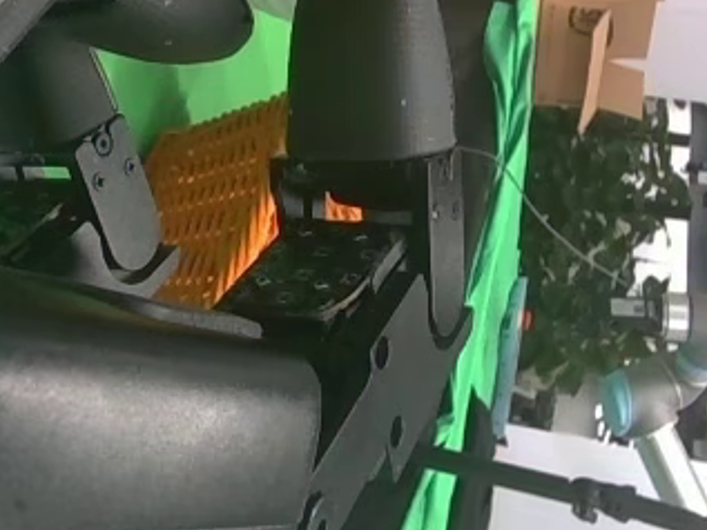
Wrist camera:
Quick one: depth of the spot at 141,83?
around 15.8in

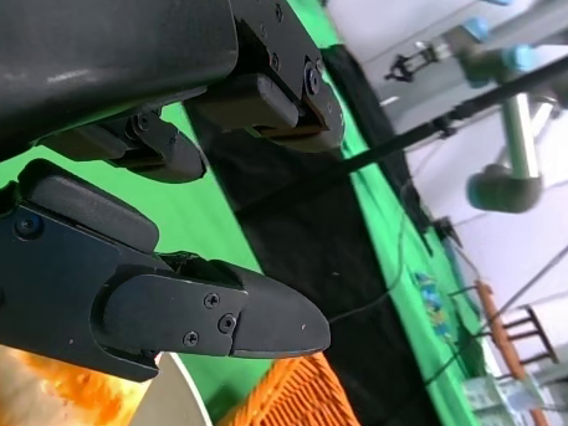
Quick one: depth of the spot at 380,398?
around 35.1in

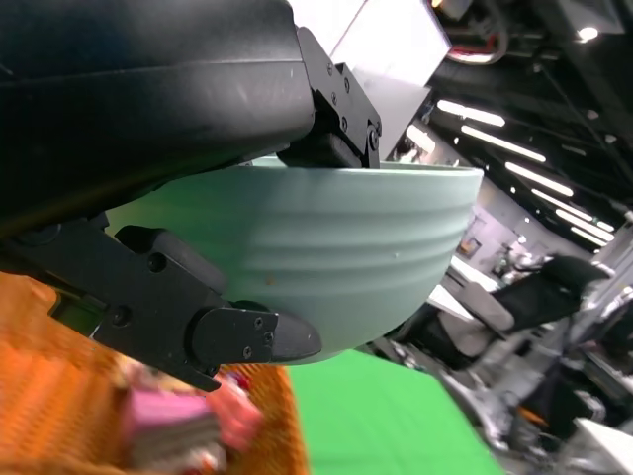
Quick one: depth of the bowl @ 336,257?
around 4.2in

